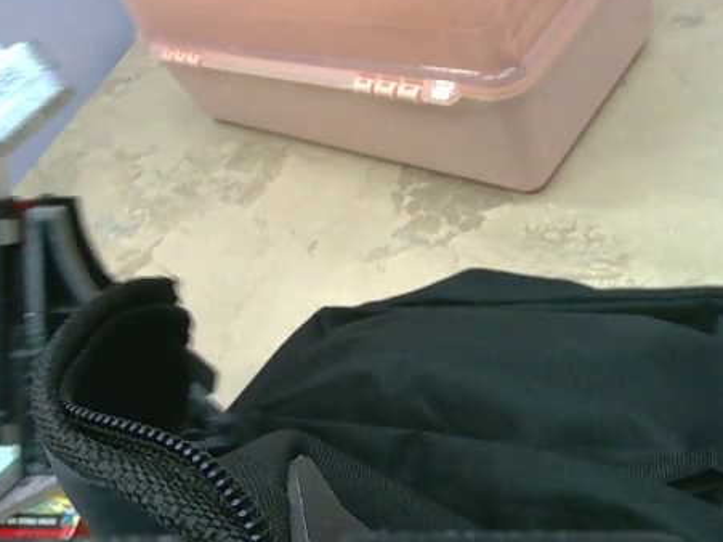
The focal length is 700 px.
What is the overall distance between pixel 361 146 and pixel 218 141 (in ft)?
0.650

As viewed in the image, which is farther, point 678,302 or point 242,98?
point 242,98

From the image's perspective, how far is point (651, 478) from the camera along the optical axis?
307mm

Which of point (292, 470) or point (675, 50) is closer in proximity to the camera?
point (292, 470)

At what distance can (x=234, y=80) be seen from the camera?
61.5 cm

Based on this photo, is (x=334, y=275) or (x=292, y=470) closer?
(x=292, y=470)

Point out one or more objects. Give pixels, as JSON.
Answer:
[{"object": "zip", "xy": [157, 465]}]

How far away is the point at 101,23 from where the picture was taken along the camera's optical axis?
94.1cm

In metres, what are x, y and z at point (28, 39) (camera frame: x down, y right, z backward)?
(-0.294, -0.423, -0.850)

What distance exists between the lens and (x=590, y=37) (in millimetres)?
475

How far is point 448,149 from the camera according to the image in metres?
0.516

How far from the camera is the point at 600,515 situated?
28.9 cm

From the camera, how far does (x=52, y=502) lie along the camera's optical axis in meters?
0.474

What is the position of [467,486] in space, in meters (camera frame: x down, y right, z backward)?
(0.096, 0.046, -0.310)

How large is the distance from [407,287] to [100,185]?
423 millimetres

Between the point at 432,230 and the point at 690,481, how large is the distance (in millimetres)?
271

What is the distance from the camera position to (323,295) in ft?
1.752

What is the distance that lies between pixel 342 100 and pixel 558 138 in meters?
0.159
